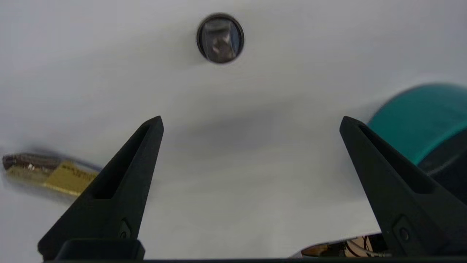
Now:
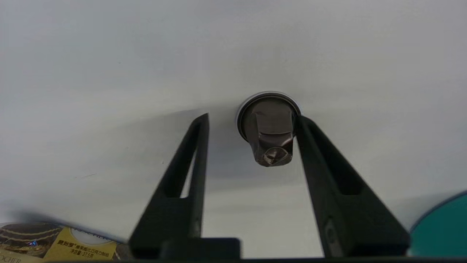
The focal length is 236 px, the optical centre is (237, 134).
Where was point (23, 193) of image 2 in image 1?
[35, 126]
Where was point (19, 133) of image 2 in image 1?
[32, 66]
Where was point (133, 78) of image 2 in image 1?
[115, 10]
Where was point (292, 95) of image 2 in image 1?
[231, 14]
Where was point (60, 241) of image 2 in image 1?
[63, 166]
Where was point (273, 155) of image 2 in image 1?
[215, 47]
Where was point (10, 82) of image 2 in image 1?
[26, 20]
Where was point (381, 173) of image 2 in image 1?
[316, 83]
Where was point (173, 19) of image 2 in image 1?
out of view
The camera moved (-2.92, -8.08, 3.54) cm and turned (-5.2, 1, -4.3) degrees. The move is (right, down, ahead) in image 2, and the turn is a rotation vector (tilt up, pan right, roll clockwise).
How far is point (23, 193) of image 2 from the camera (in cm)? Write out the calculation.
In image 1: (35, 126)
Lens distortion: small
With the camera's turn undone = (35, 126) rotated by (5.2, -1, 4.3) degrees = (28, 88)
Disparity in y = 88 - 193 = -105 px
Pixels from centre = 88 - 134 = -46 px
Depth = (focal length * move down - pixels from centre * move ahead) / disparity = (236 * (-8.08) - (-46) * 3.54) / (-105) = (-1906.88 - (-162.84)) / (-105) = -1744.04 / (-105) = 16.6 cm
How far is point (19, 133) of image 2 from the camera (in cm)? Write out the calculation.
In image 1: (32, 66)
Lens distortion: small
With the camera's turn undone = (32, 66) rotated by (5.2, -1, 4.3) degrees = (24, 24)
Disparity in y = 24 - 133 = -109 px
Pixels from centre = 24 - 134 = -110 px
Depth = (focal length * move down - pixels from centre * move ahead) / disparity = (236 * (-8.08) - (-110) * 3.54) / (-109) = (-1906.88 - (-389.4)) / (-109) = -1517.48 / (-109) = 13.9 cm
